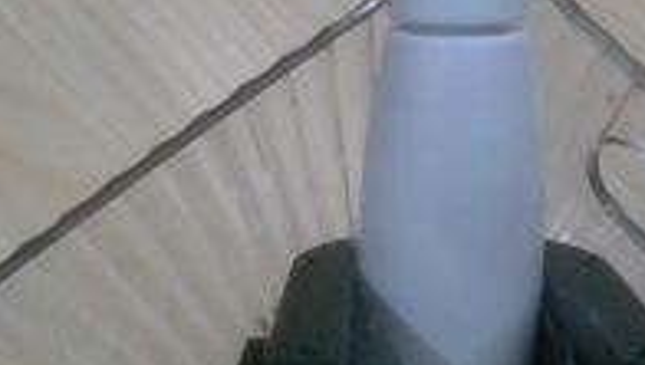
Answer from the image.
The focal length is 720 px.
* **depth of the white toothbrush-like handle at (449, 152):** 8.2 cm
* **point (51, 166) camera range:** 21.4 cm
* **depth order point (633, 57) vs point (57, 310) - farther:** point (633, 57)
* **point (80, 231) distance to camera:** 20.4 cm
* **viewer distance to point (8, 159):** 21.6 cm
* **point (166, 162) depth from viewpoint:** 21.1 cm
